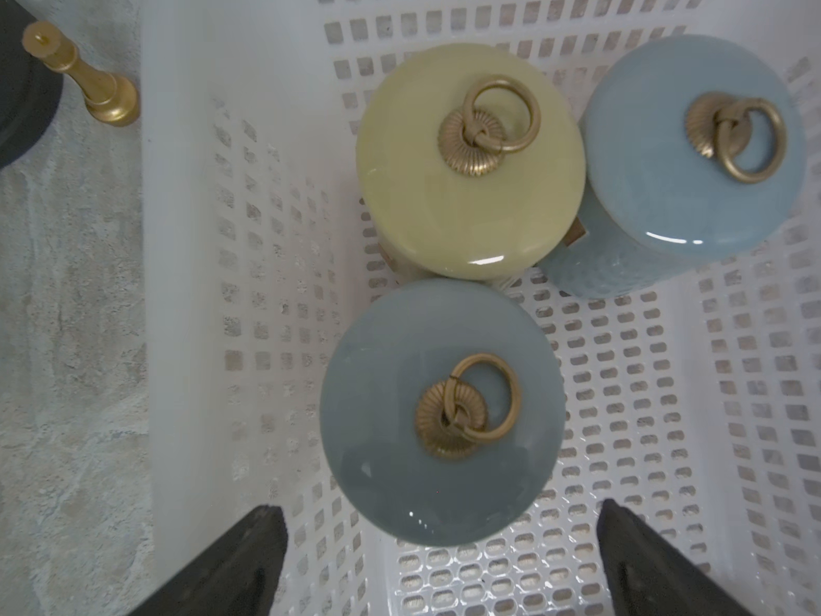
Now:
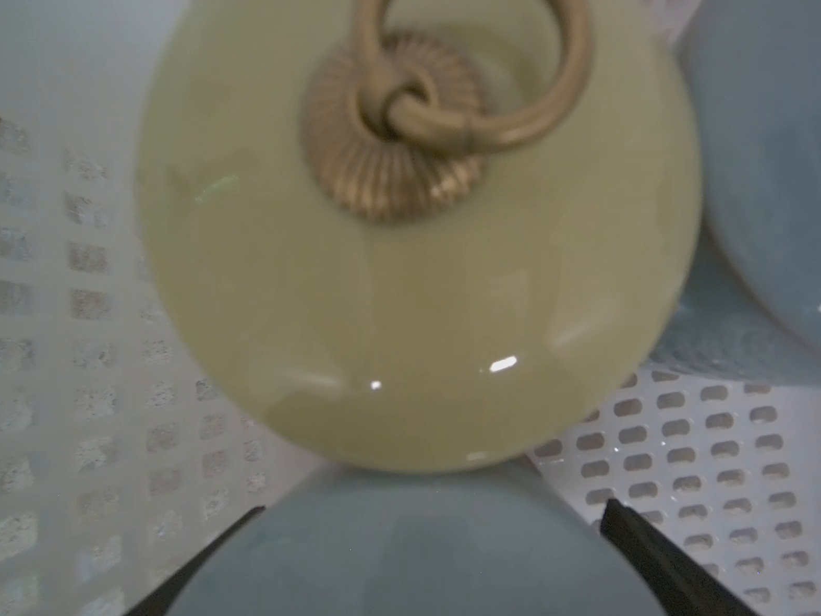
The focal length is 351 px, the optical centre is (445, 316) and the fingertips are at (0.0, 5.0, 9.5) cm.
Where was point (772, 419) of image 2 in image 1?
[657, 316]
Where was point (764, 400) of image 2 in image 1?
[653, 305]
